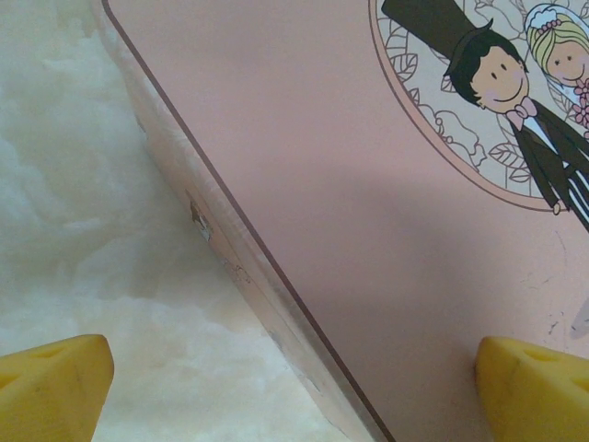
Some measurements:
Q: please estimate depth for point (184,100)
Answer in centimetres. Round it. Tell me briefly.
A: Looking through the camera, point (184,100) is about 9 cm away.
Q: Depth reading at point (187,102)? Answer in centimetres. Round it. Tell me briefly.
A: The distance from the camera to point (187,102) is 9 cm.
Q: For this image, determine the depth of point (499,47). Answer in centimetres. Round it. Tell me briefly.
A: The image puts point (499,47) at a depth of 12 cm.
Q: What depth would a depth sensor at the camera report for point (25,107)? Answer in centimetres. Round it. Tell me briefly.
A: Point (25,107) is at a depth of 16 cm.
